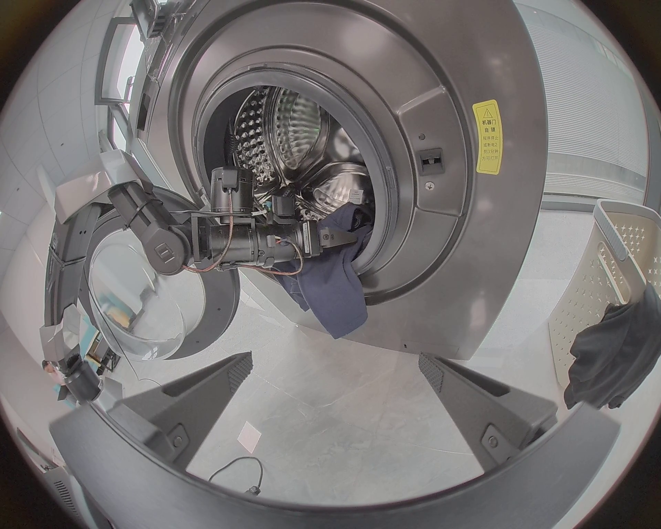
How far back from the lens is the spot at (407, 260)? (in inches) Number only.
8.2

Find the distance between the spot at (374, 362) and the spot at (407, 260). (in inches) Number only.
14.7

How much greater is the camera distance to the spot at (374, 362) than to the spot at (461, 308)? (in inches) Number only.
9.2

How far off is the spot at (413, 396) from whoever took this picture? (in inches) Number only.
13.7

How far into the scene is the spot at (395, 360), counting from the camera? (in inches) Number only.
17.1

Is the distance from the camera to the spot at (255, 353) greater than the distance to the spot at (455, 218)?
Yes.

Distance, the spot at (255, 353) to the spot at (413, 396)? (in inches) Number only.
22.6

